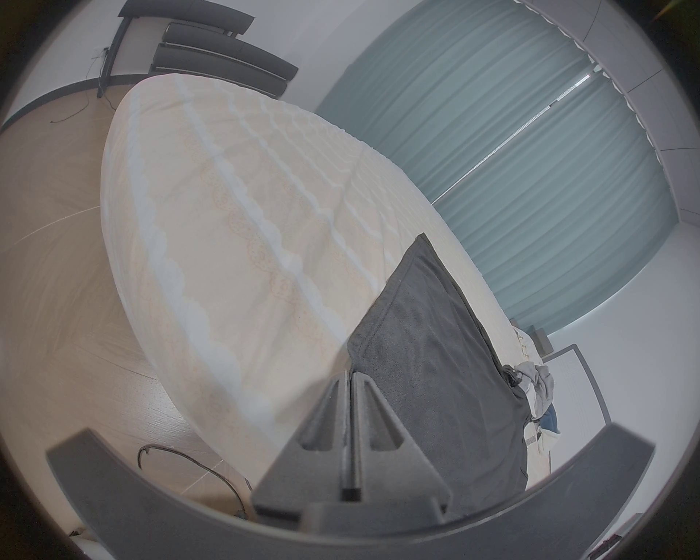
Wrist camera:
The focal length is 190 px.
From the viewpoint of this photo, pixel [397, 267] is 241 mm away.
From the viewpoint of this photo, pixel [457, 359] is 211 mm away.
The depth of pixel [516, 233] is 1214 mm.
Given pixel [238, 399] and pixel [436, 292], the farther one from the lens is pixel [436, 292].
Of pixel [206, 331] and pixel [294, 121], the one nearer the lens is pixel [206, 331].
The distance from pixel [238, 399] to pixel [397, 267] is 216 mm.
